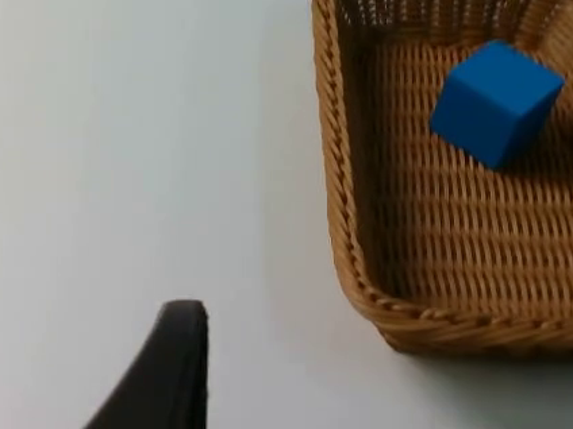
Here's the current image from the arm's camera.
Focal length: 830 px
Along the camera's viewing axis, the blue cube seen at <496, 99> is 49.0 centimetres out.
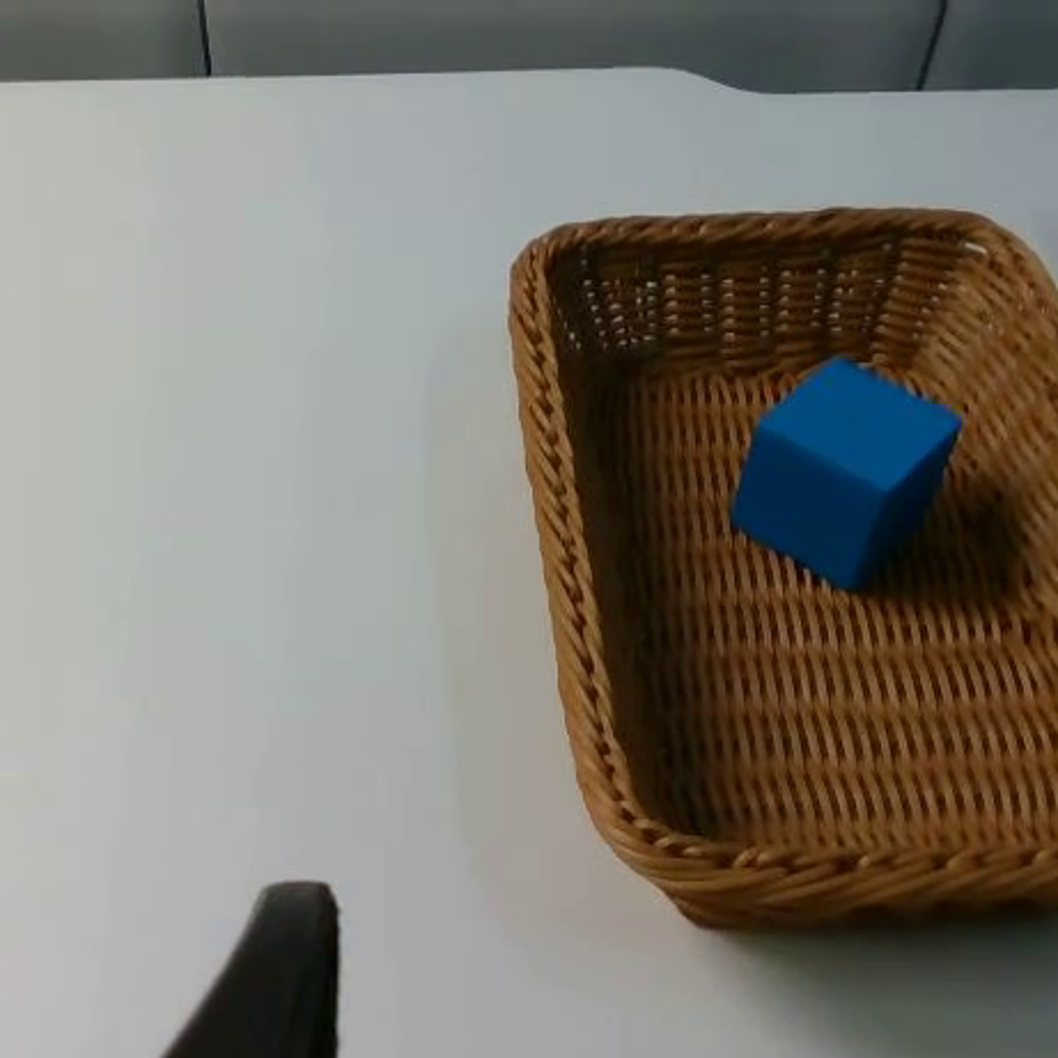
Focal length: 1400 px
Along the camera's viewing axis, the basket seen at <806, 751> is 46.5 centimetres out.
